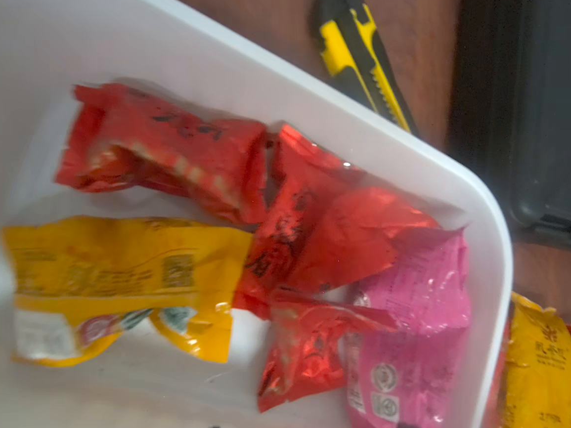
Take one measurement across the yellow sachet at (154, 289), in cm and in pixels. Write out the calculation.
Real size: about 8.5 cm
Edge pixels: (15, 293), (237, 287)
Size in pixels = sqrt((237 - 15)^2 + (293 - 287)^2) = 222 px
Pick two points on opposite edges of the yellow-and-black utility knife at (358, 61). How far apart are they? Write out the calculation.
Real size: about 3.8 cm
Edge pixels: (329, 73), (385, 51)
Size in pixels = sqrt((385 - 329)^2 + (73 - 51)^2) = 60 px
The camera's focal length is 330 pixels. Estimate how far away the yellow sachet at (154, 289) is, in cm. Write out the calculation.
Distance = focal length * real size / size in pixels = 330 * 8.5 / 222 = 12.6 cm
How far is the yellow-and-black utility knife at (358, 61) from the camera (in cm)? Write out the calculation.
Distance = focal length * real size / size in pixels = 330 * 3.8 / 60 = 20.9 cm
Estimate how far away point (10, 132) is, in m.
0.138
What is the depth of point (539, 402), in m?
0.218
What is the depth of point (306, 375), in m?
0.174
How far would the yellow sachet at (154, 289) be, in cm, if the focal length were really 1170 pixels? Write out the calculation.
Distance = focal length * real size / size in pixels = 1170 * 8.5 / 222 = 44.8 cm
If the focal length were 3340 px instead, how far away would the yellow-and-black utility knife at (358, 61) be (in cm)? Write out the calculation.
Distance = focal length * real size / size in pixels = 3340 * 3.8 / 60 = 211.5 cm
